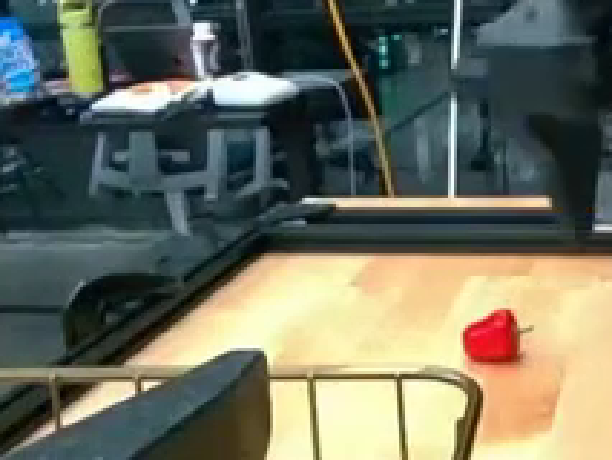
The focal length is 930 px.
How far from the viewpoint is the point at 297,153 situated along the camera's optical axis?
2271mm

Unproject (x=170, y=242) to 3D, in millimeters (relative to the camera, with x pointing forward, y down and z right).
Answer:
(3366, 44, -434)

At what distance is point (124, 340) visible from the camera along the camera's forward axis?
0.661m

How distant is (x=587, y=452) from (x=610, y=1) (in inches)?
9.47

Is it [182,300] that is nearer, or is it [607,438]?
[607,438]

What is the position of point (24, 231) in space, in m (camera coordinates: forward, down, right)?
(3.780, 0.005, -1.006)

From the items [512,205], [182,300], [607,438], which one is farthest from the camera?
[512,205]

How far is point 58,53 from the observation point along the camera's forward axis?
108.14 inches

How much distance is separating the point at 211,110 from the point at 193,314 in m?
1.449

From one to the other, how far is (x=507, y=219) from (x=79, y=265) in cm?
270.5

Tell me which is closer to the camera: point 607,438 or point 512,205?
point 607,438

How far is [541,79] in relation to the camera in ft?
1.128

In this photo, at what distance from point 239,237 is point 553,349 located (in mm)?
346

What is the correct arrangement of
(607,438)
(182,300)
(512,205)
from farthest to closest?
(512,205) > (182,300) > (607,438)

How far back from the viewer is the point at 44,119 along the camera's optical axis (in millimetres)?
2194

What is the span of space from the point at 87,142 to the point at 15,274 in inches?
20.84

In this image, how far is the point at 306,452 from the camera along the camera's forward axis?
0.501 m

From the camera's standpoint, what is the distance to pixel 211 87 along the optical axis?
2243 millimetres

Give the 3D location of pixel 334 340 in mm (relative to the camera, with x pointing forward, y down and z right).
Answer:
(640, 74, 22)

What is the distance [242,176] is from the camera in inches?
115.61

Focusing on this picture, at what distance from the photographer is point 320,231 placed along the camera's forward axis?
33.36 inches

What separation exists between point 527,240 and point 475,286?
9.0 cm
